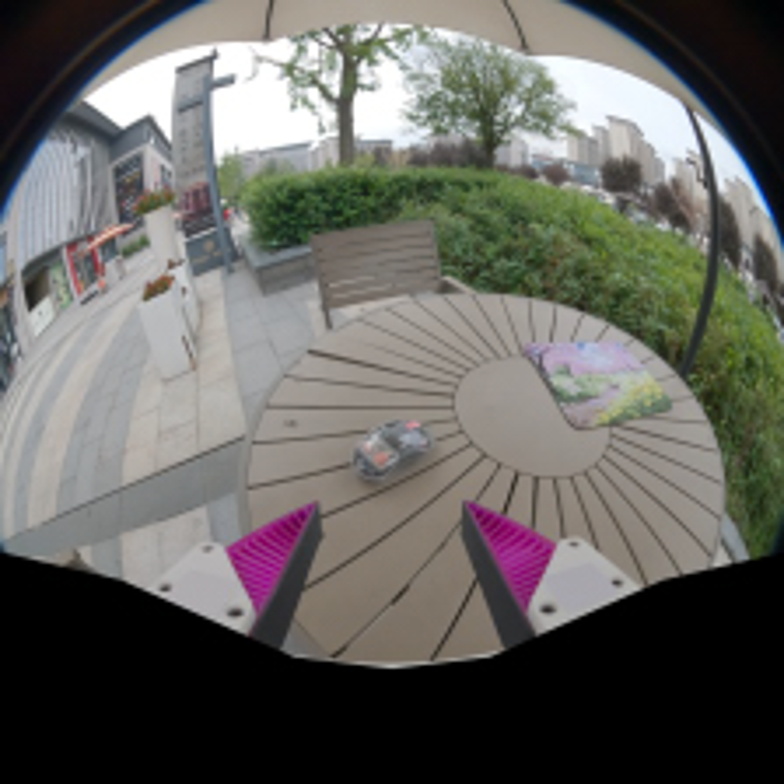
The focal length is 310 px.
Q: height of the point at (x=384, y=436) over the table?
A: It's 23 mm up.
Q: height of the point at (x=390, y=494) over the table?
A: Its height is 0 mm.
